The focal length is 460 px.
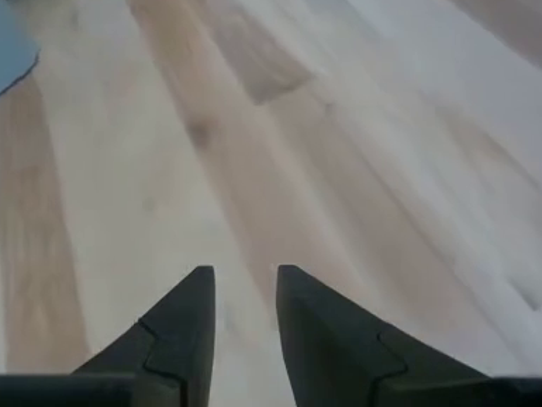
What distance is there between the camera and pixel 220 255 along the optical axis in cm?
22.6

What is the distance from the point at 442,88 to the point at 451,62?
0.75 inches

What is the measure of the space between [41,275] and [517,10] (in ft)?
0.999

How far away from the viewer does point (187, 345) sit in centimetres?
6.5

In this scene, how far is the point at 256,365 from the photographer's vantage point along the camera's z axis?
0.641ft

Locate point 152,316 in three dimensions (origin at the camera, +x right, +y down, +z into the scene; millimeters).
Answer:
(-20, 19, 75)

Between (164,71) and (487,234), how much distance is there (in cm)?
22.1

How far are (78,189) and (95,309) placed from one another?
0.083m

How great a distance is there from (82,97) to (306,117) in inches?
6.53

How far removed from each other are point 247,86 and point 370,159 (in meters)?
0.094

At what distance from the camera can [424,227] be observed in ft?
0.709

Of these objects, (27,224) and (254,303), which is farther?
(27,224)

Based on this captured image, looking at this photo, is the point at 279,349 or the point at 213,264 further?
the point at 213,264

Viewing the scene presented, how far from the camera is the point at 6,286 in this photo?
0.239 metres

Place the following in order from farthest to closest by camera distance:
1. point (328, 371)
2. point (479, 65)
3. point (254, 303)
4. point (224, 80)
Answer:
point (224, 80) > point (479, 65) > point (254, 303) > point (328, 371)

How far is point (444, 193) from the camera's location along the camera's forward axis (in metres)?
0.223

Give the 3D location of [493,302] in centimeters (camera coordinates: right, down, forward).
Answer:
(8.7, 3.9, 19.4)

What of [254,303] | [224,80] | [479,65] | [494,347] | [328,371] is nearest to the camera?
[328,371]

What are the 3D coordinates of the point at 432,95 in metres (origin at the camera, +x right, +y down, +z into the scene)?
(0.084, -0.057, 0.255)

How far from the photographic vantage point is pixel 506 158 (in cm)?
22.7

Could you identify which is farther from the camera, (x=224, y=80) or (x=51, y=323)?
(x=224, y=80)

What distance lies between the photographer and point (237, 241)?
22.9 centimetres

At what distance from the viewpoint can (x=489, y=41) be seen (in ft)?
0.876
